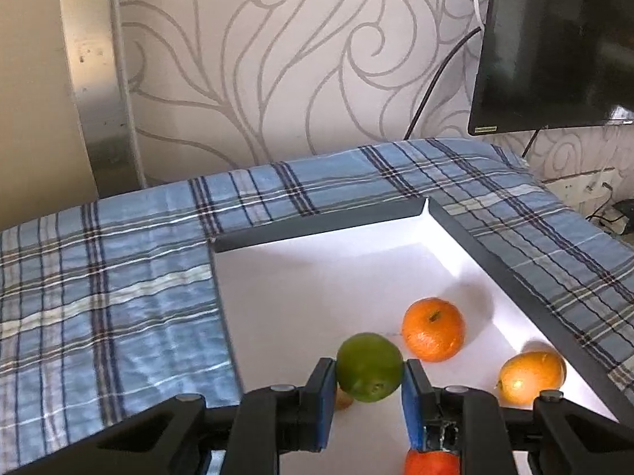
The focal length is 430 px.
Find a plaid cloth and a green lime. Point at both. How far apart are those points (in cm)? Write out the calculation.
Plaid cloth: pixel (61, 294), depth ≈ 27.3 cm
Green lime: pixel (369, 366), depth ≈ 14.4 cm
Difference across the image ≈ 24.2 cm
Depth difference = 27.3 − 14.4 = 12.9 cm
Straight-line distance = √(difference across the image² + depth difference²) = √(24.2² + 12.9²) = 27.4 cm
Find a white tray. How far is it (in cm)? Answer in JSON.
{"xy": [334, 276], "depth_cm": 30.5}
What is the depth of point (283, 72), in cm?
48.9
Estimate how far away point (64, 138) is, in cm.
35.4
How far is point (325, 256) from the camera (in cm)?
31.2
